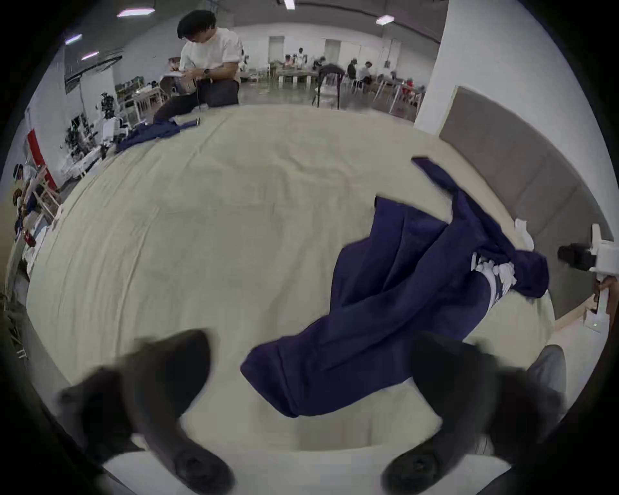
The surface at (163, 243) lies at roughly 23 centimetres from the camera.
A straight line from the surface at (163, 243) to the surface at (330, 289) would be 26 centimetres long.
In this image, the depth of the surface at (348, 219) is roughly 29 centimetres.
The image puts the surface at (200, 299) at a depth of 19 centimetres.
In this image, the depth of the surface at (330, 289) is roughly 22 centimetres.
